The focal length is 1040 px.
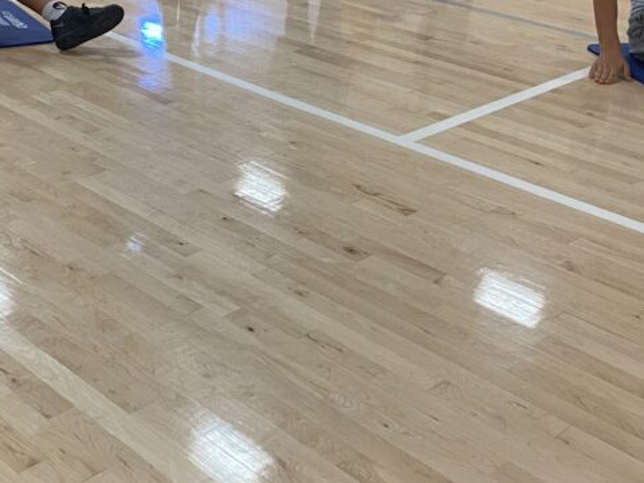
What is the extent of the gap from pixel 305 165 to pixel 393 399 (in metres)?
1.18

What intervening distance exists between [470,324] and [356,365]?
340 millimetres

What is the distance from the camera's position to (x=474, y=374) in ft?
7.56

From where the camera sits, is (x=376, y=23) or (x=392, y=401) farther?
(x=376, y=23)

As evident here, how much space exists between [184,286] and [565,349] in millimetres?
887

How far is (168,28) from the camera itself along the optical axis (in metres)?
4.41

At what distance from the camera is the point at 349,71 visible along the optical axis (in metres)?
4.07

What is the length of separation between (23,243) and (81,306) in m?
0.35

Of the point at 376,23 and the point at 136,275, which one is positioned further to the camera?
the point at 376,23

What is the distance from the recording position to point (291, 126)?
11.5 feet

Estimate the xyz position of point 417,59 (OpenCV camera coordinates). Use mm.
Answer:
(384, -738, 4273)

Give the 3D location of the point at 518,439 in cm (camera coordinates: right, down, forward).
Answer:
(38, 38, 212)

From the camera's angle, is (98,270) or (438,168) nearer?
(98,270)

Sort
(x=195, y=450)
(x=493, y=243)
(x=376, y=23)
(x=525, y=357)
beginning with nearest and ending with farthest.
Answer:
(x=195, y=450) < (x=525, y=357) < (x=493, y=243) < (x=376, y=23)

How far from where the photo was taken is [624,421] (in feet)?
7.24

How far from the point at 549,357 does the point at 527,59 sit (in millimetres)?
2242

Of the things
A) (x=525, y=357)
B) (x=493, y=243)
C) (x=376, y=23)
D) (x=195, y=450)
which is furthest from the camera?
(x=376, y=23)

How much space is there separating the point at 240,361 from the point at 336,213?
789mm

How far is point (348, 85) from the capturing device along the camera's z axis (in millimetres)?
3923

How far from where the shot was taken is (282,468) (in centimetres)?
197

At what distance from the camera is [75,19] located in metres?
3.99

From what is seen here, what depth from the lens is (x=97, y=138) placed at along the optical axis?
3277mm

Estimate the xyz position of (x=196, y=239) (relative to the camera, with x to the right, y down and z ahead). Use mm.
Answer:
(-332, -5, 2742)
